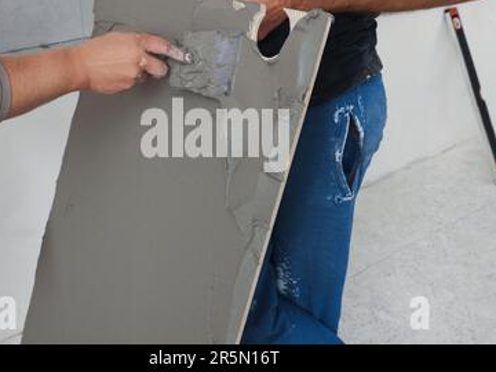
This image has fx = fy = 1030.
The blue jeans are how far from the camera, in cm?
205 cm.
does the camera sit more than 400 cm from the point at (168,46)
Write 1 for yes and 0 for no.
0
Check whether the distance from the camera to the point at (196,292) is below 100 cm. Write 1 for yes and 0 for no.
0
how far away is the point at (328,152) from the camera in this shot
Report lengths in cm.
201 cm.
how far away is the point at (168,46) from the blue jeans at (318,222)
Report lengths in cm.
50 cm.
